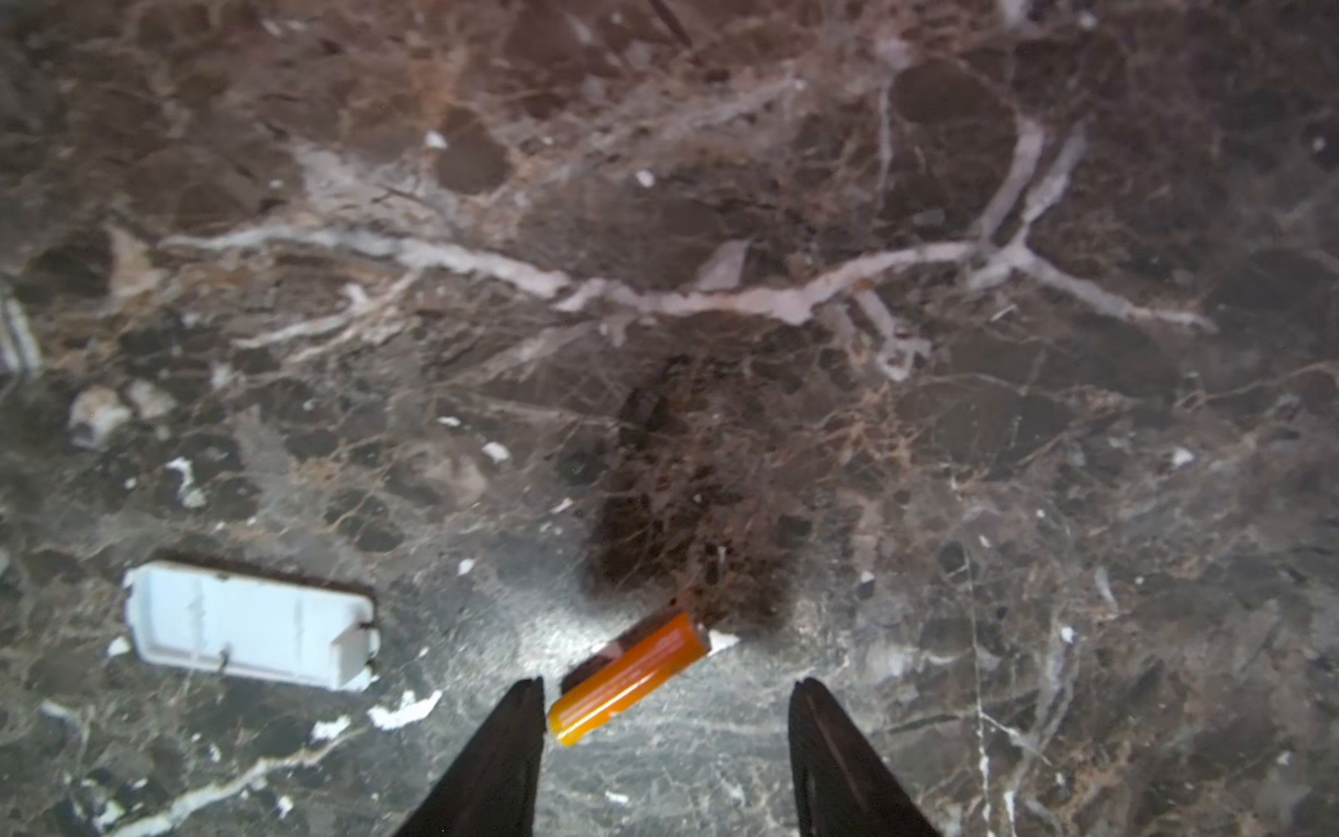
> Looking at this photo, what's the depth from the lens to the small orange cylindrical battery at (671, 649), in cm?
Looks like 10.8 centimeters.
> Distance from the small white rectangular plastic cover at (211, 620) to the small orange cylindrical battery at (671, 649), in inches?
Around 4.6 inches, point to point.
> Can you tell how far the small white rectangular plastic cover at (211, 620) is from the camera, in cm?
Roughly 11.9 centimeters from the viewpoint.
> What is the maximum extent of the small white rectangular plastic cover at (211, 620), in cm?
It's about 6.4 centimeters long.
